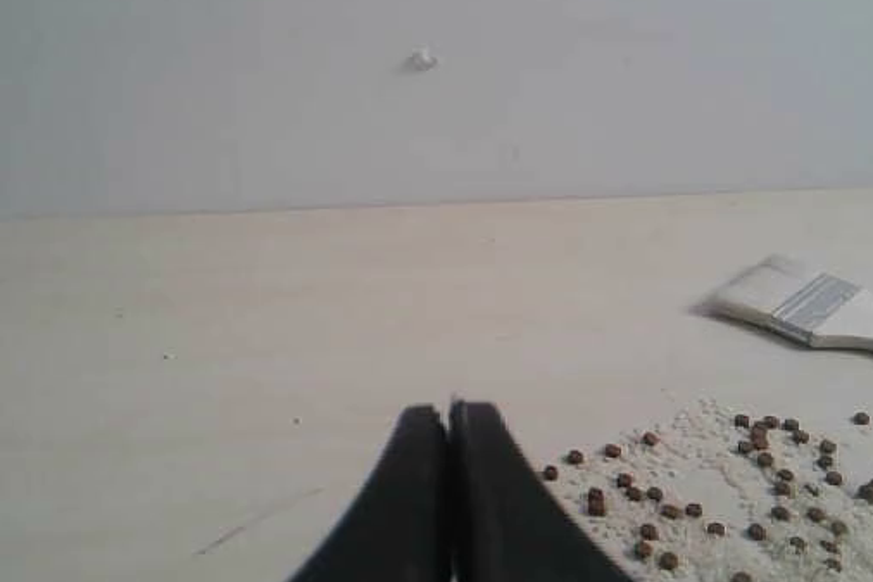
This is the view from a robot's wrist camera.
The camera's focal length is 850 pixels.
- the beans @ x=780, y=515 depth from viewpoint: 40.7 centimeters
- Cam view up-or-down from the gripper's centerline for the beans @ x=780, y=515: Down
- the beans @ x=780, y=515 L/R of the gripper: Right
